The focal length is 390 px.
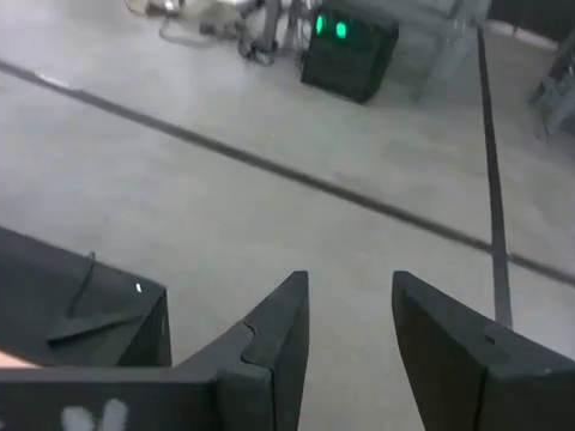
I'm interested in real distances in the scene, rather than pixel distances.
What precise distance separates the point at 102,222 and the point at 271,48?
5.954 ft

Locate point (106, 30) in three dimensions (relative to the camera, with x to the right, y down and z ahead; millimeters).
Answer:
(-1127, -1155, 2511)

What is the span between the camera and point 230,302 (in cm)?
135.4

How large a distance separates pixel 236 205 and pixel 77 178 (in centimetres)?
64.2

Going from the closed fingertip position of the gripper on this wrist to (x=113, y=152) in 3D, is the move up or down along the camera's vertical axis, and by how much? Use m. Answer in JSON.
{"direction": "up", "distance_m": 0.297}

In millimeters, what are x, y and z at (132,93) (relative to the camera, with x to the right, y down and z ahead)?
(-808, -637, 2102)

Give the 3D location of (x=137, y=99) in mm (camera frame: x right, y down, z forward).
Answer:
(-770, -596, 2066)

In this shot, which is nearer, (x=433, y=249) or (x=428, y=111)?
(x=433, y=249)

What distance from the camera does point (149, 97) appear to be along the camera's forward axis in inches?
82.83

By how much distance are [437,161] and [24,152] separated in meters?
2.014

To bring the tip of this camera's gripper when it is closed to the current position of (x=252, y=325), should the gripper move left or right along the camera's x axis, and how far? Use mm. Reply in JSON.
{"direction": "left", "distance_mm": 25}

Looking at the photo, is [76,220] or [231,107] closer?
[76,220]

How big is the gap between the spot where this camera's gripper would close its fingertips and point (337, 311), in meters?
1.342

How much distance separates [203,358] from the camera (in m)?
0.063

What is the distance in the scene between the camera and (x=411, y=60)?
2.747 meters

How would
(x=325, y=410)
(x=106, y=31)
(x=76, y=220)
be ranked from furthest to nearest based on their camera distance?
(x=106, y=31), (x=76, y=220), (x=325, y=410)

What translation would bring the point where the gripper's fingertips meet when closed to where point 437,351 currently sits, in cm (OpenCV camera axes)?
(1.1, 0.7, -3.4)

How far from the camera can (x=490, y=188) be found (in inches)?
82.75

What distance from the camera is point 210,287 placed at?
1.379 m

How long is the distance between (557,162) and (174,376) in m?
3.040

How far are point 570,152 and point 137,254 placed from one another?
2.835 metres

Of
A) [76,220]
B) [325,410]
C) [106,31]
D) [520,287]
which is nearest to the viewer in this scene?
[325,410]

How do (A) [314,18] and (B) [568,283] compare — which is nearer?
(B) [568,283]

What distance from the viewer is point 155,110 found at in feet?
6.655

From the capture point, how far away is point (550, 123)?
2.603 metres

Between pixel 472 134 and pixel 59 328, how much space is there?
2512mm

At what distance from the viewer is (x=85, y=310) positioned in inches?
28.31
